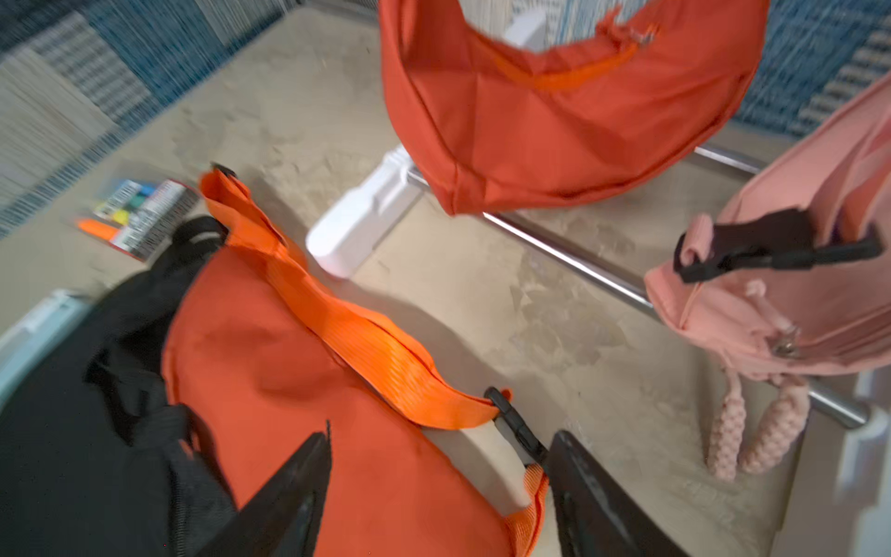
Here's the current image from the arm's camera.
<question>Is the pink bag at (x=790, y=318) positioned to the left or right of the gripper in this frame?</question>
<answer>Right</answer>
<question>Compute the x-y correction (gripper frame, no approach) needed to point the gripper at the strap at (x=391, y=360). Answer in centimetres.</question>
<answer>Left by 3.9 centimetres / down by 7.4 centimetres</answer>
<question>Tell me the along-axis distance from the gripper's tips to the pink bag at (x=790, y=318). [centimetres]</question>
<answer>7.6 centimetres</answer>
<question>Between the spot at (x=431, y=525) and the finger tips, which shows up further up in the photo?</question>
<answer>The finger tips</answer>
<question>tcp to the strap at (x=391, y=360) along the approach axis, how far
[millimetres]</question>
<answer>124 millimetres</answer>
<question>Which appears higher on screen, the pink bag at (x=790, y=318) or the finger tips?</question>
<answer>The pink bag at (x=790, y=318)</answer>
